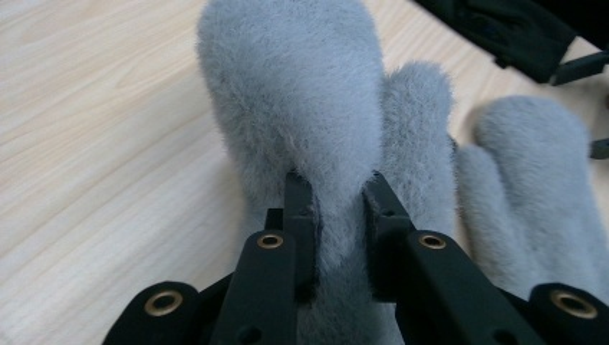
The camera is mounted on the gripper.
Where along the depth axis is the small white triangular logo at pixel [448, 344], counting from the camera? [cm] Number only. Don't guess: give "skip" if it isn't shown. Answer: skip
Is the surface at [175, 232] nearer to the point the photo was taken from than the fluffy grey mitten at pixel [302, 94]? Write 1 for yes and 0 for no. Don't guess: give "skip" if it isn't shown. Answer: 0
